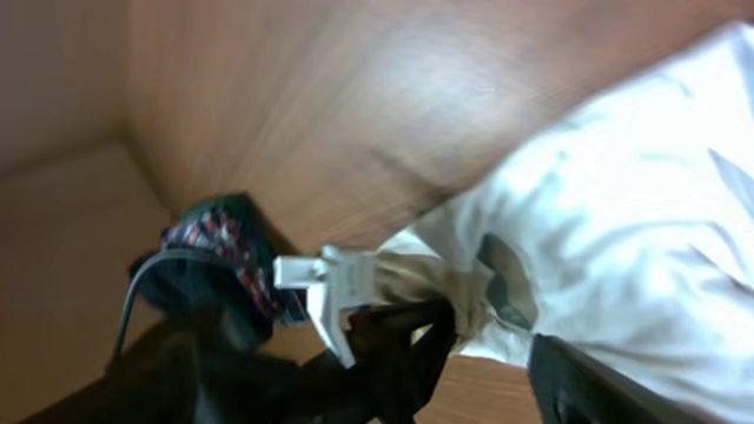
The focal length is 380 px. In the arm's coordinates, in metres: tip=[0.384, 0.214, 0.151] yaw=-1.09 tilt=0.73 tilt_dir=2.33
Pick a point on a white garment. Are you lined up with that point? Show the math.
White garment: pixel (606, 222)
Going straight down, the gripper lands at: (582, 142)
Error right in the image ≈ 0.024 m
Error up in the image ≈ -0.038 m
Image right, in the arm's axes = (cos(yaw), sin(yaw)) = (cos(-1.09), sin(-1.09)) = (0.462, -0.887)
Image up, in the arm's axes = (-sin(yaw), cos(yaw)) = (0.887, 0.462)
Move = error right × image right + error up × image up = 0.024 × (0.462, -0.887) + (-0.038) × (0.887, 0.462) = (-0.023, -0.039) m
Target = tip + move = (0.384, 0.214) + (-0.023, -0.039) = (0.361, 0.175) m
Distance to move = √((-0.023)² + (-0.039)²) = 0.045 m
Lined up (within 0.02 m)? 0.045 ≥ 0.02, so no
